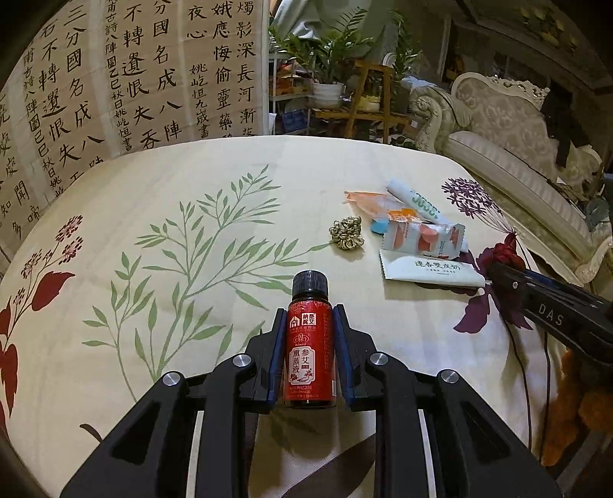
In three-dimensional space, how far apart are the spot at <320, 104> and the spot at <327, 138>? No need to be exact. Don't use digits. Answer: Eight hundred thirty millimetres
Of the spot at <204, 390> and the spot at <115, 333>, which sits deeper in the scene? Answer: The spot at <115, 333>
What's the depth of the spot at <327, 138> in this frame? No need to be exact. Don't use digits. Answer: Three hundred forty-three millimetres
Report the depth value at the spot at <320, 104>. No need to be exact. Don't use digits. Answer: Nine hundred sixty-three millimetres
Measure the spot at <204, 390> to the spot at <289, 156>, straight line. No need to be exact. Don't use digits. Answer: Two hundred eighty-six millimetres
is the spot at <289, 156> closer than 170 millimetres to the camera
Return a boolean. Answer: False
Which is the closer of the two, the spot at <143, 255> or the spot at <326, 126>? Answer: The spot at <143, 255>
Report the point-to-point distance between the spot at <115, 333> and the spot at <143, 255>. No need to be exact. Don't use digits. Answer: Seventy-four millimetres
